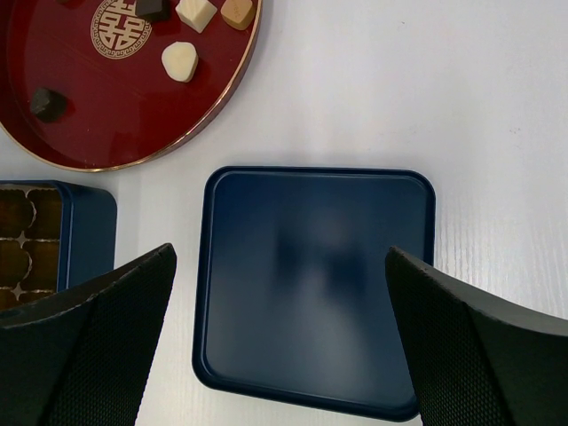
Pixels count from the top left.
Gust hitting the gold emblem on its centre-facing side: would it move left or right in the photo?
left
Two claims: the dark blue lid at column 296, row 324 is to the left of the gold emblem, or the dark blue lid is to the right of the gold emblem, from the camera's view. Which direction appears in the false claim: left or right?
left
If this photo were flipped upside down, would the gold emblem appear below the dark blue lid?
yes
